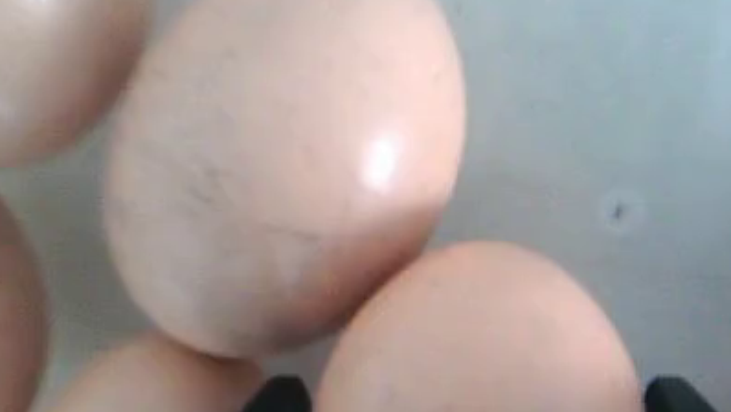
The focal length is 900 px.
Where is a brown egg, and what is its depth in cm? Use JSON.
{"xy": [289, 135], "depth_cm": 10.2}
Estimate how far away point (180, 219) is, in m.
0.104
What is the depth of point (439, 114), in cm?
11.1
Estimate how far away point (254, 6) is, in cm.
10.5
